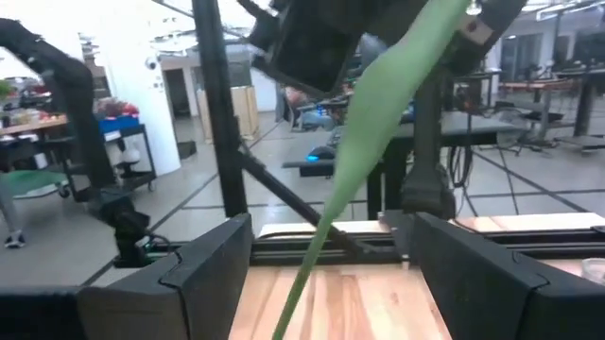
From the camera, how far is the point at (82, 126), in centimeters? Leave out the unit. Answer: 54.1
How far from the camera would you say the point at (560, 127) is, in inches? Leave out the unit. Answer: 164.5
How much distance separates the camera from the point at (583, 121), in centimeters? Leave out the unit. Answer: 386.7
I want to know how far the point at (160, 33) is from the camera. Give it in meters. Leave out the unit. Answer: 3.855
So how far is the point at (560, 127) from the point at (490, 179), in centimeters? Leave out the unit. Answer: 198.3
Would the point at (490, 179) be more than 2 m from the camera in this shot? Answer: Yes.
